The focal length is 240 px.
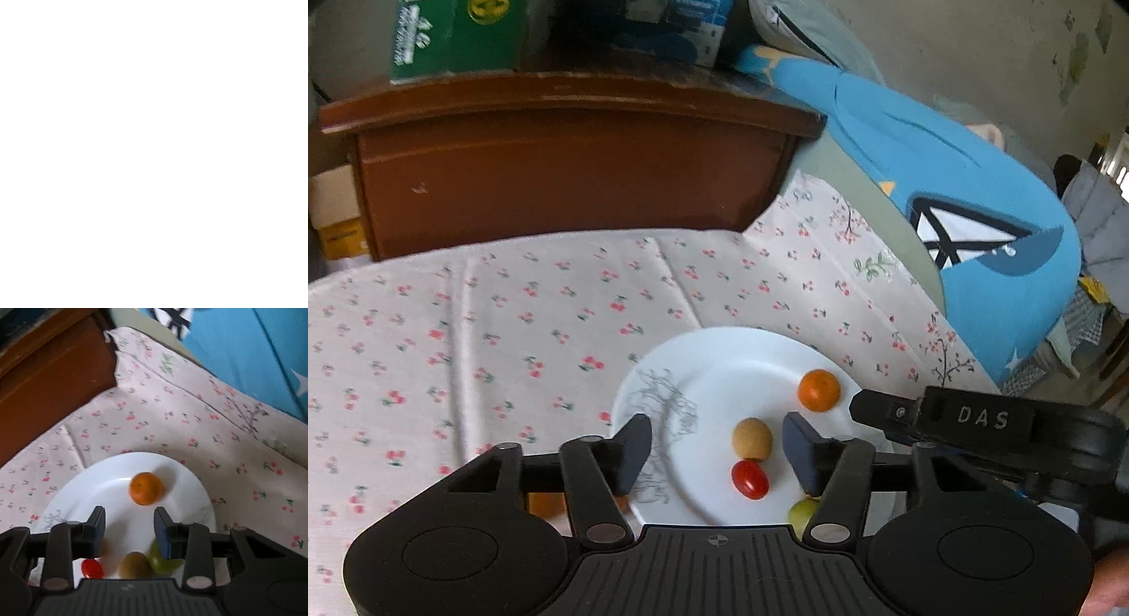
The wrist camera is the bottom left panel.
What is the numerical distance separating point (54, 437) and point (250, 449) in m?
0.313

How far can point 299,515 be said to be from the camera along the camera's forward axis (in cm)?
17.7

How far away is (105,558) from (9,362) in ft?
0.982

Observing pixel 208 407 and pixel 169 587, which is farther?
pixel 208 407

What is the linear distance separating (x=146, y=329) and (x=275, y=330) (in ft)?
0.580

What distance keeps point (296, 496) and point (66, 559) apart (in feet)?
0.620

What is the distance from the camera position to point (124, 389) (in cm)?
39.1

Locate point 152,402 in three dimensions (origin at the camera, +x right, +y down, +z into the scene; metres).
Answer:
(-0.001, -0.084, 0.339)

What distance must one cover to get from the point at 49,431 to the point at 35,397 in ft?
0.221

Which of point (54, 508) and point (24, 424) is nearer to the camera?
point (54, 508)

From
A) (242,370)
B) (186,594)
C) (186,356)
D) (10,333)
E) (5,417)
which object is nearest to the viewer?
(186,594)

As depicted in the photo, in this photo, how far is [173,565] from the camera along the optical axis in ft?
0.596

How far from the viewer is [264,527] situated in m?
0.187

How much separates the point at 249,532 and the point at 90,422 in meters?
0.330

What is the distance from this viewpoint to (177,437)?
29.2 cm

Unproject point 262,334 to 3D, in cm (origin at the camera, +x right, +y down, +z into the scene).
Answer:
(6.5, -7.3, 11.7)

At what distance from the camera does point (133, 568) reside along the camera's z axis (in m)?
0.184

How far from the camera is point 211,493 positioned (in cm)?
23.0

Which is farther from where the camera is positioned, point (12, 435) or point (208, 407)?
point (12, 435)

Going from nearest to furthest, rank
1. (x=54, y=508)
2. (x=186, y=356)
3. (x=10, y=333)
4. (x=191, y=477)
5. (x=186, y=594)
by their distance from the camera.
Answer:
(x=186, y=594) < (x=186, y=356) < (x=191, y=477) < (x=54, y=508) < (x=10, y=333)

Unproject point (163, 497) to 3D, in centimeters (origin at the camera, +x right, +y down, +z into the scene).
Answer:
(0.9, 3.5, 24.0)

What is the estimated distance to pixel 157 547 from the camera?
19.0 centimetres

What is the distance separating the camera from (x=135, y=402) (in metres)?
0.361
